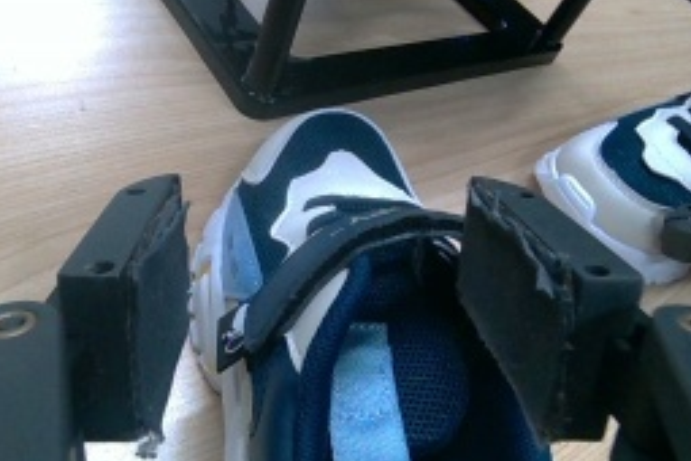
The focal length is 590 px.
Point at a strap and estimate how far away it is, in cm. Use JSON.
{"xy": [261, 318], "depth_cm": 14.8}
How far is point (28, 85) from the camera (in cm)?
27.3
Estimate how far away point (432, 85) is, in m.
0.363
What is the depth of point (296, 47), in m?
0.350
